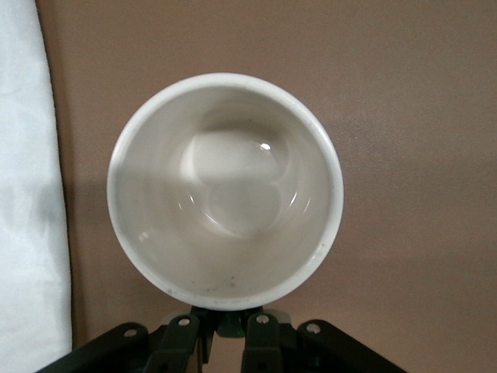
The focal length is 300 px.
The camera is separated from the cloth at (35, 283) by 0.209 metres.
Edge to edge, the cup at (225, 183) spans 0.100 metres.
From where the picture was taken, the cup at (225, 183) is about 0.201 metres away.
